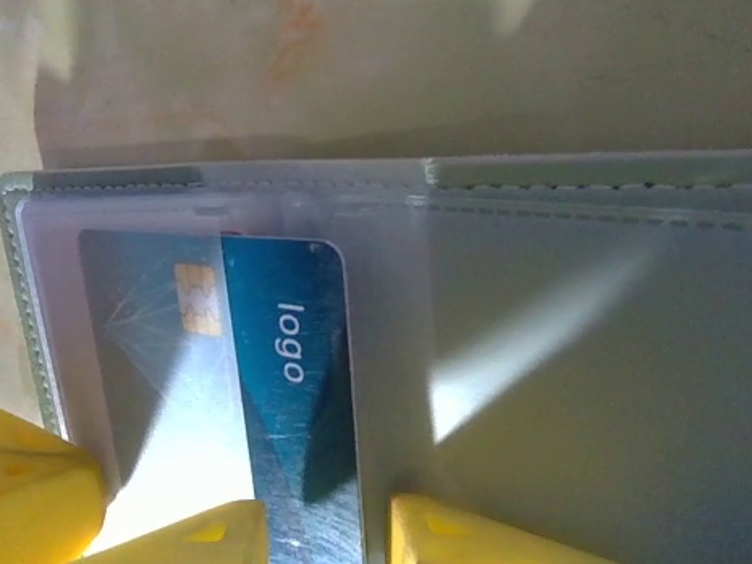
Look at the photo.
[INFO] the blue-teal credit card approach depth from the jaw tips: 1 centimeter
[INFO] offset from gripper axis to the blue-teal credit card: 1 centimeter left, 3 centimeters up
